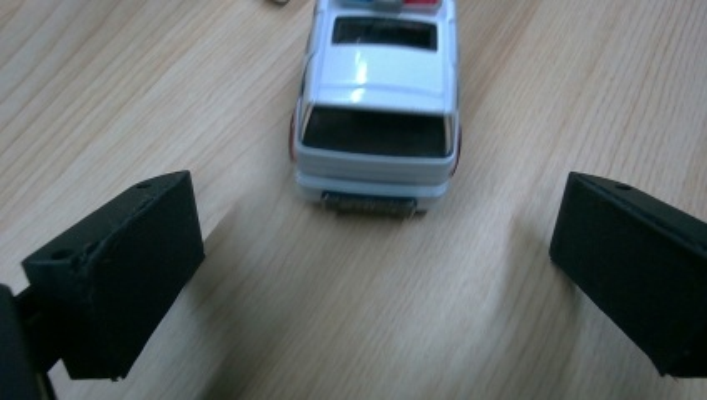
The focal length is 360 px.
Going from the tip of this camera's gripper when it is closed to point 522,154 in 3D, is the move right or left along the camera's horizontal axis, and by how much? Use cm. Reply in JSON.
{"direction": "right", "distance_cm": 4.7}

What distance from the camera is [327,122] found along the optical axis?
77mm

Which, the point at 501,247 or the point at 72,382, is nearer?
the point at 72,382

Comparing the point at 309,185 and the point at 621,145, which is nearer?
the point at 309,185

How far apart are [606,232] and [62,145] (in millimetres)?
143

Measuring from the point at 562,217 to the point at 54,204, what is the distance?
133 millimetres

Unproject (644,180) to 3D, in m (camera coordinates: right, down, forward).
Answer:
(0.087, -0.006, 0.107)

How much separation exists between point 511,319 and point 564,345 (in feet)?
0.047

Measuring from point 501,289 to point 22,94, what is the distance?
155 millimetres

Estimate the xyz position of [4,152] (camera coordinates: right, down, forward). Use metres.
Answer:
(-0.103, -0.014, 0.105)

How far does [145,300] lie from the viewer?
65 mm

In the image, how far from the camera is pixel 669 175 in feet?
0.355

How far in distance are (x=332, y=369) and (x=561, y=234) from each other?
2.47 inches

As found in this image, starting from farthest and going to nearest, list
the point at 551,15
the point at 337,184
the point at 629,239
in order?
1. the point at 551,15
2. the point at 337,184
3. the point at 629,239

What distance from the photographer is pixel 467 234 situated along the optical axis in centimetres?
10.0

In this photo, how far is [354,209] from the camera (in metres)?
0.102

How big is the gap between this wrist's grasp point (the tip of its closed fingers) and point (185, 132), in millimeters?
58

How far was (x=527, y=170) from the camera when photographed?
108mm

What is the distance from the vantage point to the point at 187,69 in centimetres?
11.8

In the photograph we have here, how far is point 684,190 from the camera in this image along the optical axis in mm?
106

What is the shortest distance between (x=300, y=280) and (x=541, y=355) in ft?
0.207

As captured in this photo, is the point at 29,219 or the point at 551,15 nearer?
the point at 29,219

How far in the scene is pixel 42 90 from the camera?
0.114 metres

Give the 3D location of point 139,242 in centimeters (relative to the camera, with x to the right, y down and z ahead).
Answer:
(-3.8, 0.7, 6.3)

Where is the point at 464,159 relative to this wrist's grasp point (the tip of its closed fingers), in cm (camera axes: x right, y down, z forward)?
(2.8, -0.8, 0.1)

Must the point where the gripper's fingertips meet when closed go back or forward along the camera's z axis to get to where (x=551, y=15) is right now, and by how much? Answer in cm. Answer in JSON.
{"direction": "forward", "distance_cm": 2.3}

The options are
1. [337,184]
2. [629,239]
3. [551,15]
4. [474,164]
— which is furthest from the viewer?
[551,15]
